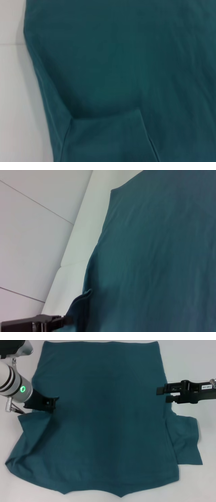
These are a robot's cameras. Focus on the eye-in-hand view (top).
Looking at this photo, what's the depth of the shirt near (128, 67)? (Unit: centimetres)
The shirt near (128, 67) has a depth from the camera of 31.5 cm.
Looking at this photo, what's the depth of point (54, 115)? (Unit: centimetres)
Point (54, 115) has a depth from the camera of 25.9 cm.
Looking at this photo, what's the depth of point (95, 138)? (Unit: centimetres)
Point (95, 138) has a depth from the camera of 24.8 cm.
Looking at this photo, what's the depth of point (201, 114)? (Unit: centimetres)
Point (201, 114) has a depth from the camera of 29.8 cm.
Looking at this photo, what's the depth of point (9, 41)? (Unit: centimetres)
Point (9, 41) has a depth from the camera of 30.5 cm.
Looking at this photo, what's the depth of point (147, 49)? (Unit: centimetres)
Point (147, 49) has a depth from the camera of 33.6 cm.
